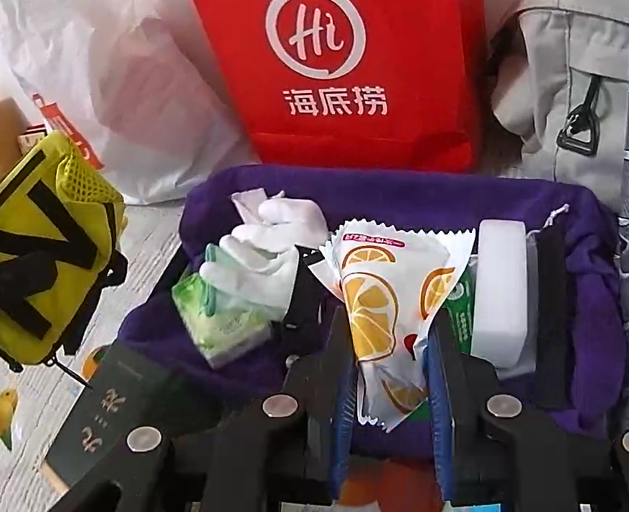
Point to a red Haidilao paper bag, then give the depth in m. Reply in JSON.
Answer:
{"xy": [340, 34], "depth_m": 0.309}

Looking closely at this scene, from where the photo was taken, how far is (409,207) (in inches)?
14.35

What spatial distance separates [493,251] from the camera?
248 mm

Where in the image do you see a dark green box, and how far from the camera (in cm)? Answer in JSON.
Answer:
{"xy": [123, 409], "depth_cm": 25.7}

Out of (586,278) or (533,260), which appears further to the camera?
(533,260)

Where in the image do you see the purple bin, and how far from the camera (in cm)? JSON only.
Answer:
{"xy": [398, 187], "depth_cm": 36.4}

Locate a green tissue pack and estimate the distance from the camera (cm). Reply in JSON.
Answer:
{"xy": [218, 324], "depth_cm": 30.9}

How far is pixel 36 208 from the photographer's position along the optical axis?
0.191 meters

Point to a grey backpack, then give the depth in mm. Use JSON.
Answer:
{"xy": [568, 77], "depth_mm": 274}

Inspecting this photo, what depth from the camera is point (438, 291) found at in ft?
0.384

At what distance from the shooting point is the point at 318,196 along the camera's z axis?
39.8 cm

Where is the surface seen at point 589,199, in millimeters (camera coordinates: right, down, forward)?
(204, -39, 284)

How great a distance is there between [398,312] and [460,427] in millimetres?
44

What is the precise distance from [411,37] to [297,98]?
0.122m

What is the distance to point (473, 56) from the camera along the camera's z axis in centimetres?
31.3

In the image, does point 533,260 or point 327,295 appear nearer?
point 533,260

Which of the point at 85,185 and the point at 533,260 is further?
the point at 533,260

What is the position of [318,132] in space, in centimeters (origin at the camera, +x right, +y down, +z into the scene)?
(0.2, -11.3, 39.8)

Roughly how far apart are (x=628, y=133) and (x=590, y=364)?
0.478 feet

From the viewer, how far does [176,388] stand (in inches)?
10.33

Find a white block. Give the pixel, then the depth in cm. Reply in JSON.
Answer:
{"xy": [500, 286], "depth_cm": 23.4}

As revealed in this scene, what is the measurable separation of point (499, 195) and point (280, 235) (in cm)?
17.6

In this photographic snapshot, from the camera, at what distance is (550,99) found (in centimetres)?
29.5
